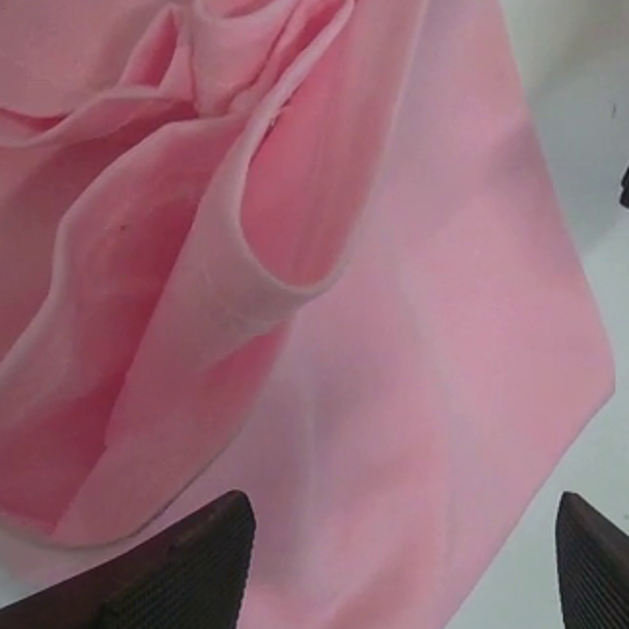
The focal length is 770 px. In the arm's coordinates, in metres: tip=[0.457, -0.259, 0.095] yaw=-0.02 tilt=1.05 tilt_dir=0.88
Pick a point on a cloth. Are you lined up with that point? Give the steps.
Cloth: pixel (181, 224)
Where the gripper would land, going straight down: (225, 463)
Offset right in the image ~ -0.011 m
Offset up in the image ~ 0.058 m
Image right, in the arm's axes = (cos(yaw), sin(yaw)) = (cos(-0.02), sin(-0.02)) = (1.000, -0.020)
Image up, in the arm's axes = (-sin(yaw), cos(yaw)) = (0.020, 1.000)
Move = offset right * image right + offset up * image up = -0.011 * (1.000, -0.020) + 0.058 * (0.020, 1.000) = (-0.010, 0.058) m
Goal = tip + move = (0.457, -0.259) + (-0.010, 0.058) = (0.447, -0.201) m
Distance to move = sqrt((-0.010)**2 + 0.058**2) = 0.059 m
Lined up (within 0.02 m)? 0.059 >= 0.02, so no
